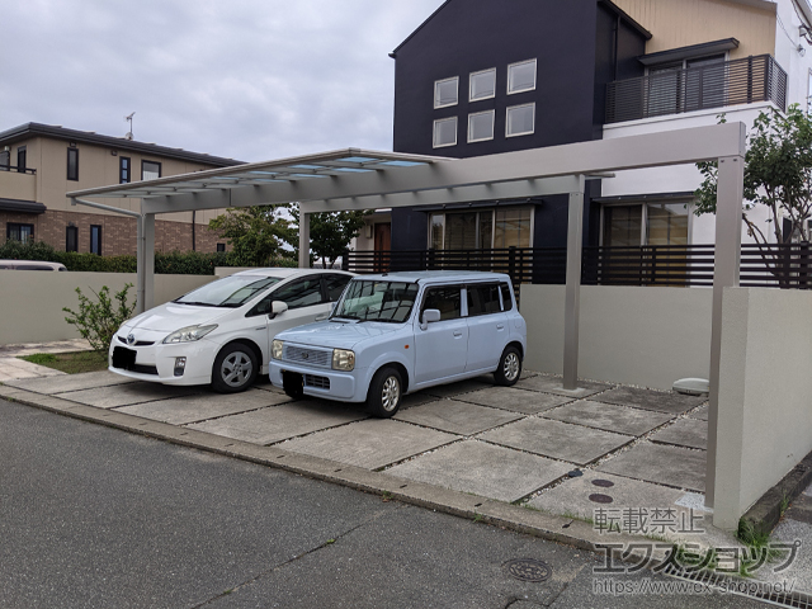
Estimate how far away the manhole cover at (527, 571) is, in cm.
362.1
